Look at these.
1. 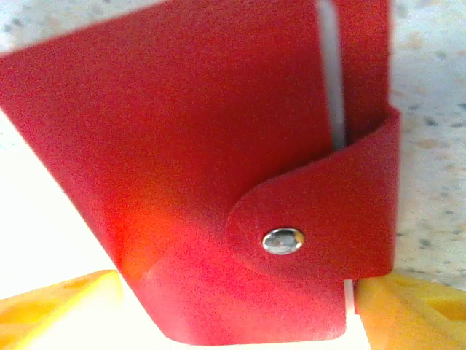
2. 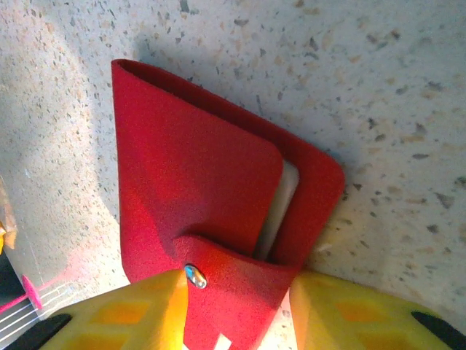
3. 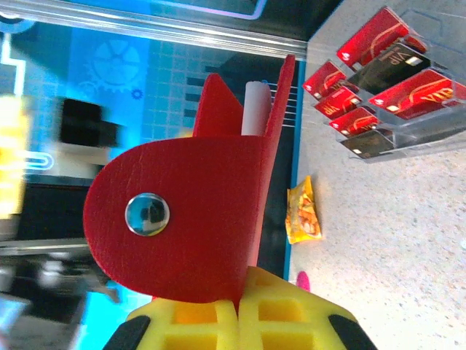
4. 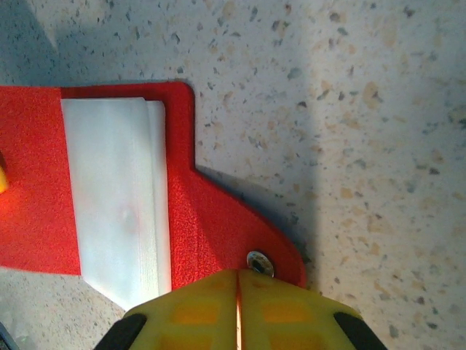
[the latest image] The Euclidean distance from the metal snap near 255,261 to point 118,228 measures 6.8 centimeters.
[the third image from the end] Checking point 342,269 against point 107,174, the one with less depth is point 342,269.
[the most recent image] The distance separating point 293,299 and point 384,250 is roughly 2.5 centimeters.
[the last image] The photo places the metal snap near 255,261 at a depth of 8.9 centimeters.
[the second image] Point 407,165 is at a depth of 6.1 centimeters.
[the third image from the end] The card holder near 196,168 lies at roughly 8.5 centimeters from the camera.
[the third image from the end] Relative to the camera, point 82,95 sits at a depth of 14.1 centimeters.
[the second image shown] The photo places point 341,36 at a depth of 6.0 centimeters.
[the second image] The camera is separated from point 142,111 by 9.0 centimeters.
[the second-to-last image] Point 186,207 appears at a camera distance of 6.7 centimeters.
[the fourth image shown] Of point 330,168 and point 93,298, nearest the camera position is point 330,168.
